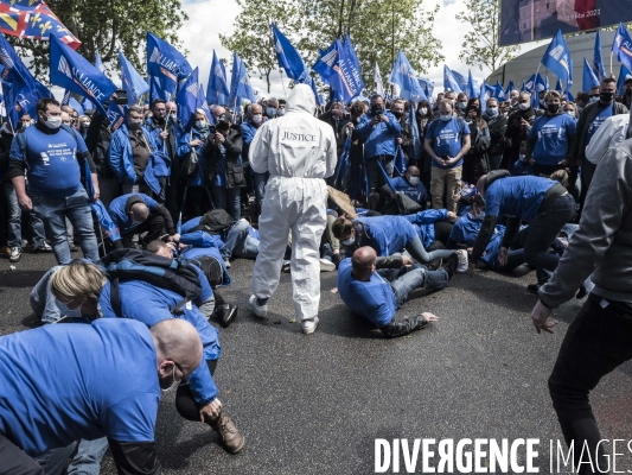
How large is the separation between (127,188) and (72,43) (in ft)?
7.86

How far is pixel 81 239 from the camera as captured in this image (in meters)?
5.94

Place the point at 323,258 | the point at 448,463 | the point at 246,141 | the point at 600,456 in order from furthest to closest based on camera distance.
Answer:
the point at 246,141 > the point at 323,258 > the point at 448,463 > the point at 600,456

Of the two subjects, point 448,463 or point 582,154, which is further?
point 582,154

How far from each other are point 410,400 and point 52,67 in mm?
5712

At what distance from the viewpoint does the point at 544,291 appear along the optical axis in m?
2.13

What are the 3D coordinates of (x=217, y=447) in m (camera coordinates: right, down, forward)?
(-0.56, 1.20, 3.09)

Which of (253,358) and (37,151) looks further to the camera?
(37,151)

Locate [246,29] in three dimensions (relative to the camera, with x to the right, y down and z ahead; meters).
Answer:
(-4.24, -12.62, 32.69)

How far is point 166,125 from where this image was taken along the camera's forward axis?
28.7ft

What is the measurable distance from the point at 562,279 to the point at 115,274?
7.09 ft

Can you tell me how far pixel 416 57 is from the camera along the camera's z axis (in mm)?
33063

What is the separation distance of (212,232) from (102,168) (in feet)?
5.90

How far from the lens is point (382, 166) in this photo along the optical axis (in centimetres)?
916

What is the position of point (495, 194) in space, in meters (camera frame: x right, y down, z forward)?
(1.88, -0.45, 5.60)

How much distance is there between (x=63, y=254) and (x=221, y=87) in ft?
26.7

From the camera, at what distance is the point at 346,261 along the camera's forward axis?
521cm

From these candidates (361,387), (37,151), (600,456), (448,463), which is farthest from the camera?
(37,151)

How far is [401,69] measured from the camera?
11.5 meters

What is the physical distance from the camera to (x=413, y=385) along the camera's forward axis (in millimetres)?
3760

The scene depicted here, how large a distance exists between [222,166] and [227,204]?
658 millimetres

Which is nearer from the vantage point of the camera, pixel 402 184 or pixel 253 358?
pixel 253 358

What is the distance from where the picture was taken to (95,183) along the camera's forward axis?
242 inches
